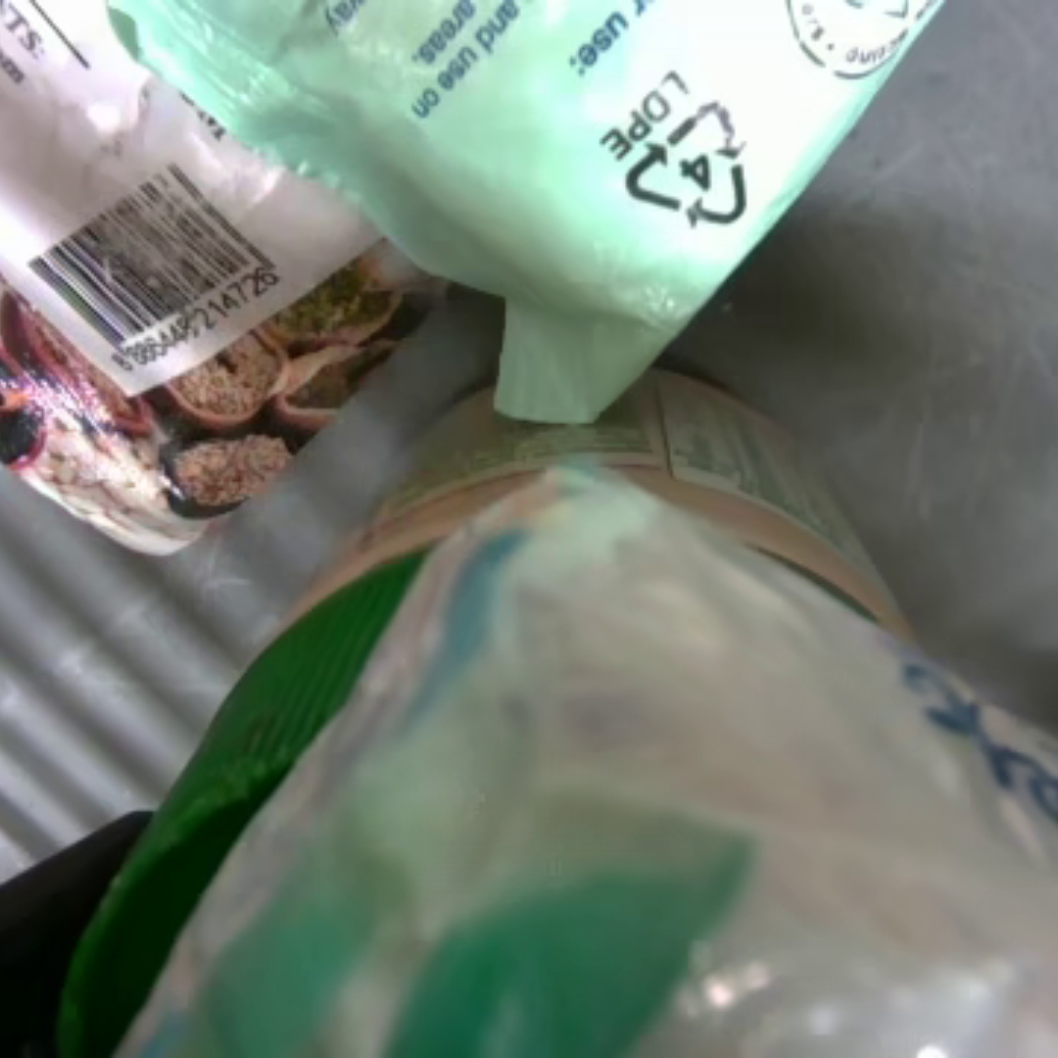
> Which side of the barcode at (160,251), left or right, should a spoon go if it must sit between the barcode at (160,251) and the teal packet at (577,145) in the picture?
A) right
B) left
A)
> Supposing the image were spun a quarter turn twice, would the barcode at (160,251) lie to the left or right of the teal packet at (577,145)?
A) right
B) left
A)
